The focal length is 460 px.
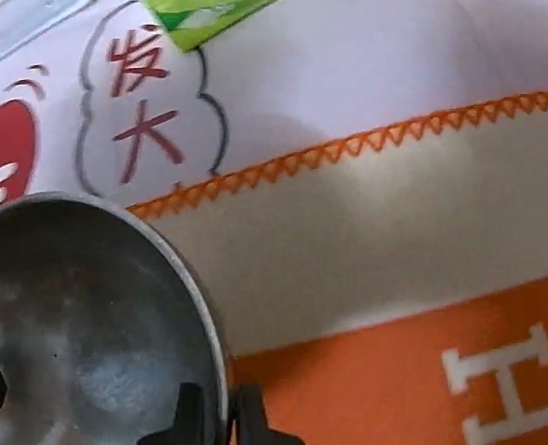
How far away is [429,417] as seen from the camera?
157mm

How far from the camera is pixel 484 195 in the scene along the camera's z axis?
0.18 m

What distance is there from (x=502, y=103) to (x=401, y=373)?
0.423ft

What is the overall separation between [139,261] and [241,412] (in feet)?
0.20

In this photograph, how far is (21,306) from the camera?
0.14 meters

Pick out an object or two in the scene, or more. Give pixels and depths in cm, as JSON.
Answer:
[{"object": "bowl", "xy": [68, 332], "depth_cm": 13.8}]

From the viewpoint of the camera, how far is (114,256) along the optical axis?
0.444 feet

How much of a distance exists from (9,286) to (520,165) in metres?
0.21

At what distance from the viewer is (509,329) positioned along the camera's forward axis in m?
0.16

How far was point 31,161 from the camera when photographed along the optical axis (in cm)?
24.7

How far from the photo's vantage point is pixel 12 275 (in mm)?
134

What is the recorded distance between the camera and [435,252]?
175mm

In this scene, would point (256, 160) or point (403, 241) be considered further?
point (256, 160)

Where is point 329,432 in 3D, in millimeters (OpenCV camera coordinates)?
(24, 82, 164)

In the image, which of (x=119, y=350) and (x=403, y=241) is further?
(x=403, y=241)

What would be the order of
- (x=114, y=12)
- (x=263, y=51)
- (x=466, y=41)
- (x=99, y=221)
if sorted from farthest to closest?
(x=114, y=12) > (x=263, y=51) > (x=466, y=41) > (x=99, y=221)

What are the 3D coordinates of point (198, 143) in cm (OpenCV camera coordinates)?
(-3.7, -3.9, 21.8)

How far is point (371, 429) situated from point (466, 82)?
0.16 metres
